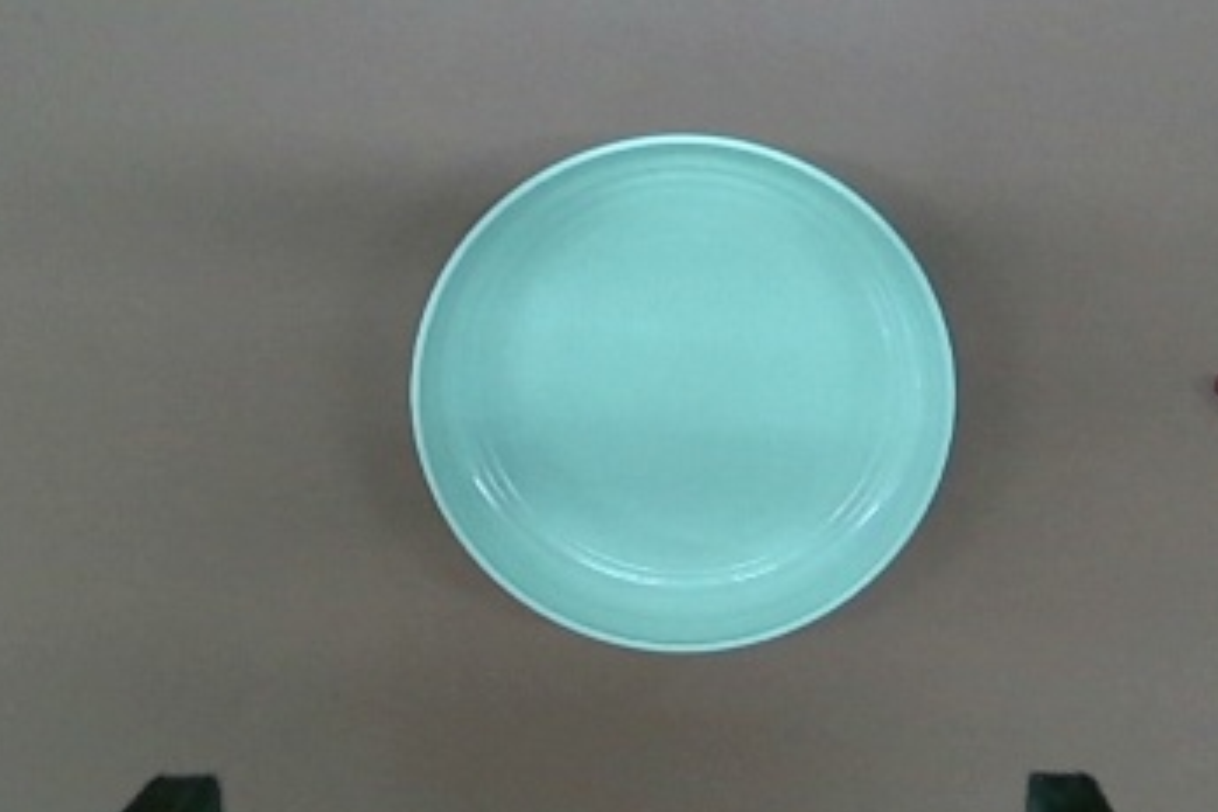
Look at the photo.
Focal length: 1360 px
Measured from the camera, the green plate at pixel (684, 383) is 51.7 cm away.
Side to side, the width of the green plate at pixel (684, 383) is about 19.7 cm.
